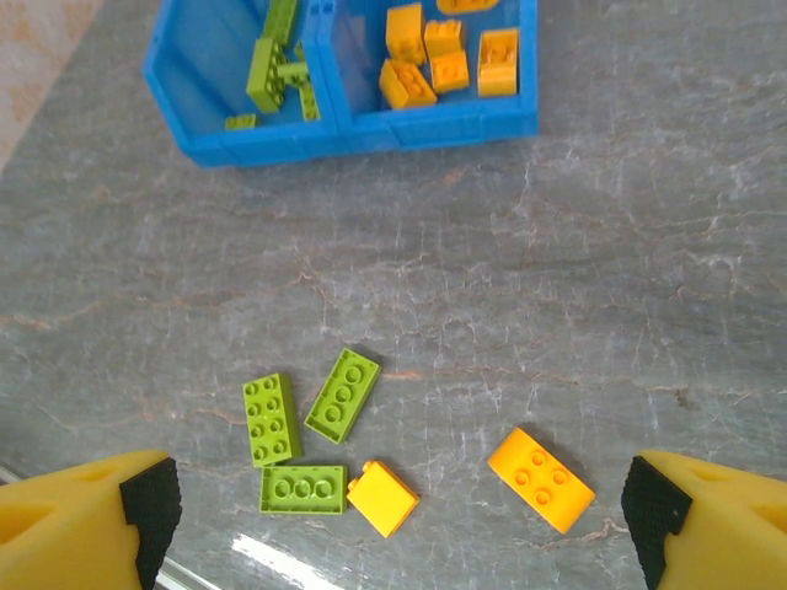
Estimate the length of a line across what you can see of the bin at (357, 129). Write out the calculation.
Physical size ≈ 30.6 cm
Opposite edges: (148, 82), (537, 82)
Apparent size = 537 - 148 = 389 px
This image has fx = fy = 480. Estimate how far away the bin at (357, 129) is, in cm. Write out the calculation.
Depth = focal length * physical size / apparent size = 480 * 30.6 / 389 = 37.8 cm
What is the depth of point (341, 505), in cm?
32.9
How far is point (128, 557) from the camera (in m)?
0.08
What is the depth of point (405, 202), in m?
0.41
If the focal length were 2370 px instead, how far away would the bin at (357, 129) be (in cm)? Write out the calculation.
Depth = focal length * physical size / apparent size = 2370 * 30.6 / 389 = 186.4 cm
